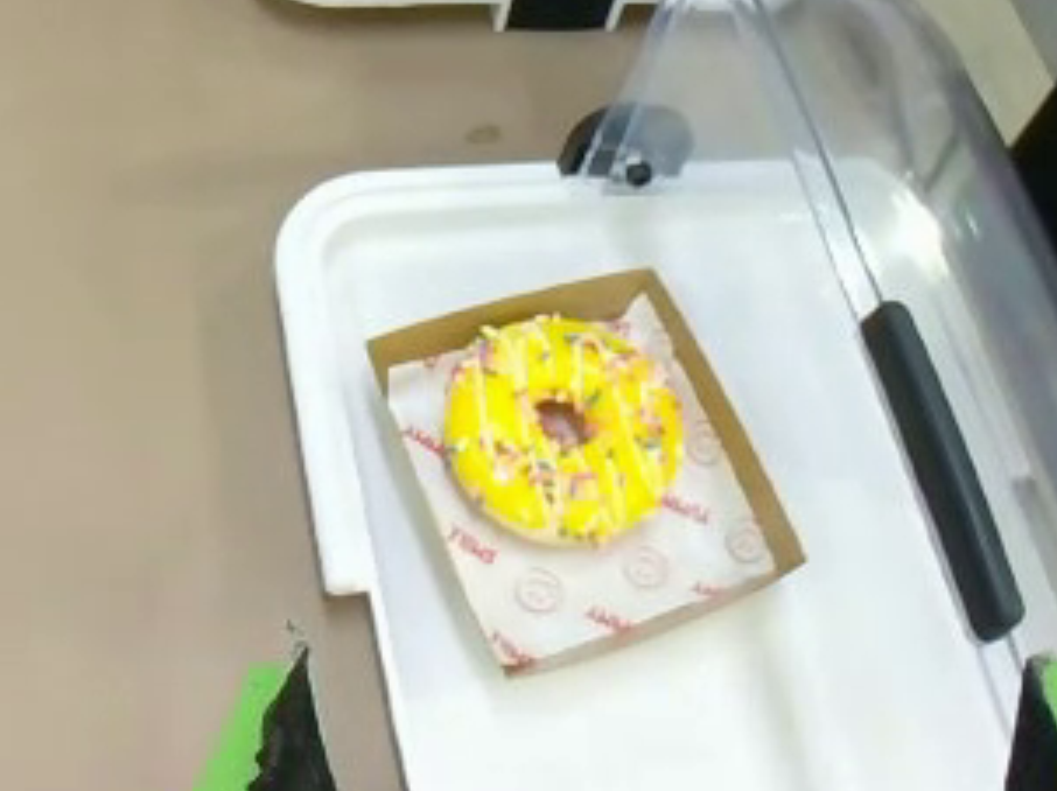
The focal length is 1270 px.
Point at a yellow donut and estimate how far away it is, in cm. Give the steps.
Location: (558, 414)
Opposite edges: (446, 421), (679, 437)
Apparent size = √((679 - 446)² + (437 - 421)²) = 234 px
True size ≈ 9.2 cm
Depth = focal length · true size / apparent size = 1270 · 9.2 / 234 = 49.9 cm
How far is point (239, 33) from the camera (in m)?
0.58
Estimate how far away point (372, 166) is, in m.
0.56
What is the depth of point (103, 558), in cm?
43.7
